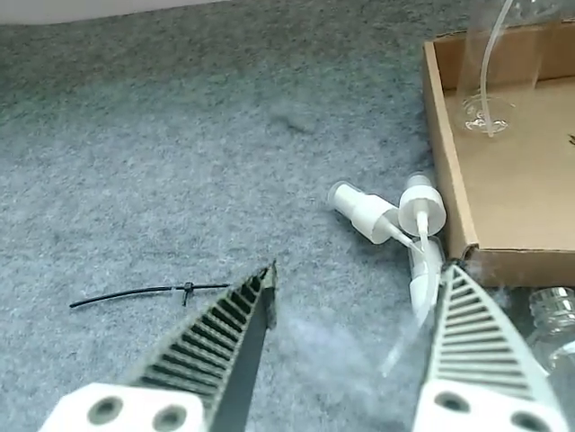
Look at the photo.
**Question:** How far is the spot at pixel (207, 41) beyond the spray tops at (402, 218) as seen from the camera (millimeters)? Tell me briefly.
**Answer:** About 169mm.

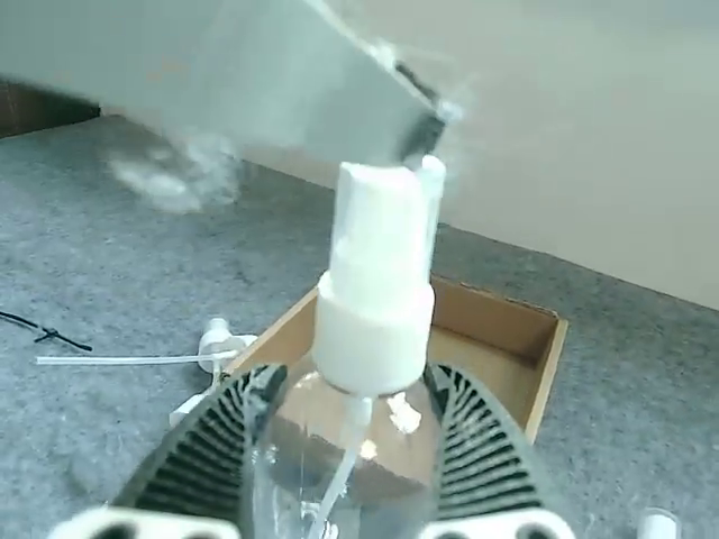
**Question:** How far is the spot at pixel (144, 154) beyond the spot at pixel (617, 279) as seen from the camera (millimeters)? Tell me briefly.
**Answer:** About 155mm.

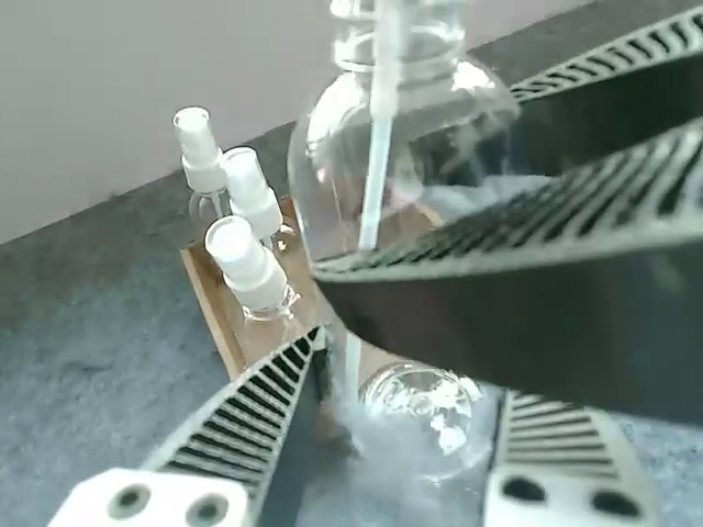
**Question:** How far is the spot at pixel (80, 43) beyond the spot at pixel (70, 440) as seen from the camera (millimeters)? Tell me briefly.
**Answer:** About 93mm.

